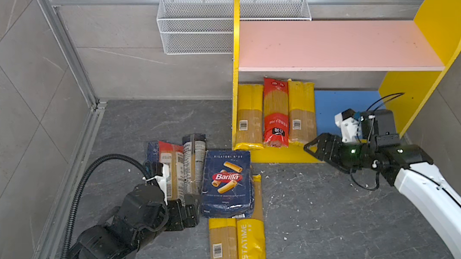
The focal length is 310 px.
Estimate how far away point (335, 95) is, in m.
1.05
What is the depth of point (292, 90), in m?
1.03
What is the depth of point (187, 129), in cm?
114.6
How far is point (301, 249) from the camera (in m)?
0.87
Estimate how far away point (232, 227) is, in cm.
88.1
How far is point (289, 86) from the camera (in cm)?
104.8
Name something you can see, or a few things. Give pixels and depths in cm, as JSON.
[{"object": "yellow spaghetti pack top", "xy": [250, 98], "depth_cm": 100.0}]
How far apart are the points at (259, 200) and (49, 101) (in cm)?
72.5
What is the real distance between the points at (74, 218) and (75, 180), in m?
0.59
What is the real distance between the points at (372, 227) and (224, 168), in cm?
46.3
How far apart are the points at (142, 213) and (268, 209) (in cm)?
50.3
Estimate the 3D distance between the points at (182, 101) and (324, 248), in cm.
71.9
